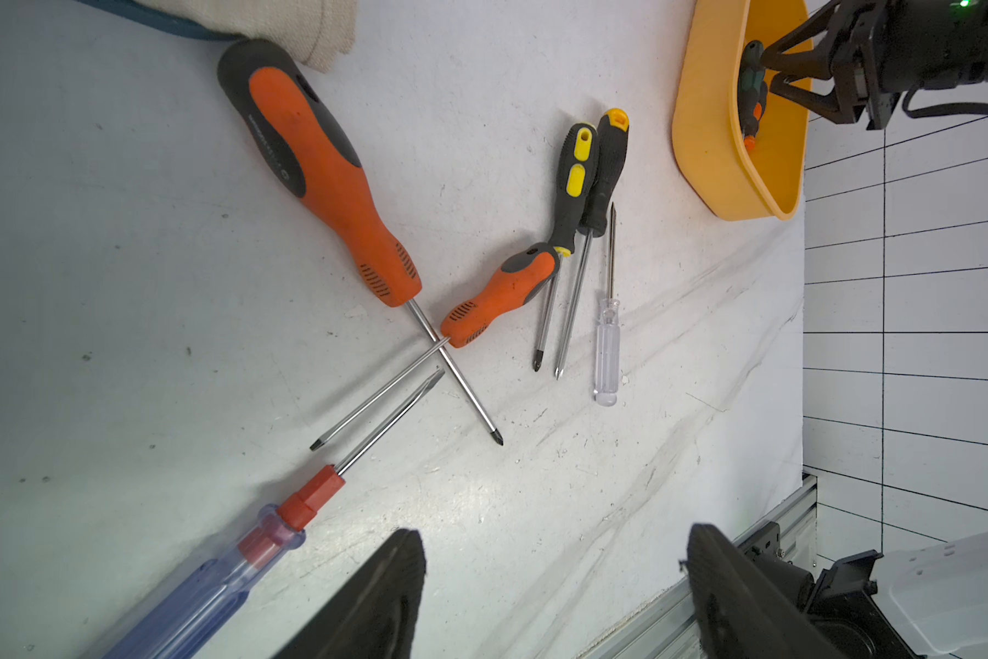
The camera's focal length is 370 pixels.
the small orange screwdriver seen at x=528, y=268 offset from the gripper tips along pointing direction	14 cm.
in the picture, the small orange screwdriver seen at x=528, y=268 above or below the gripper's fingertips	Above.
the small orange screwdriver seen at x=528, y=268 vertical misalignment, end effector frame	2 cm up.
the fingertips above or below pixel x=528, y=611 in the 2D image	Above.
